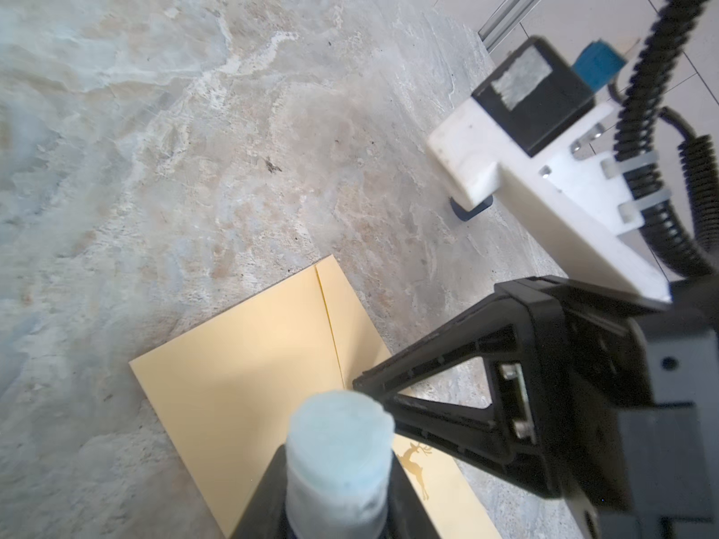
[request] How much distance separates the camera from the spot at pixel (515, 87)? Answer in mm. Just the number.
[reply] 111
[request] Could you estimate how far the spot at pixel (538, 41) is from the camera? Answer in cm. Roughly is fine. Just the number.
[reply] 11
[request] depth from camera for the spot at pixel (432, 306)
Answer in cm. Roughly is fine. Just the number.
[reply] 22
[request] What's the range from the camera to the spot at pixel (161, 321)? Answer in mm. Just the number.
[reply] 111
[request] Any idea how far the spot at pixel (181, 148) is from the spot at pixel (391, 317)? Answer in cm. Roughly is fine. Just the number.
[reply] 14
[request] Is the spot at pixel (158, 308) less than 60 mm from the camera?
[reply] no
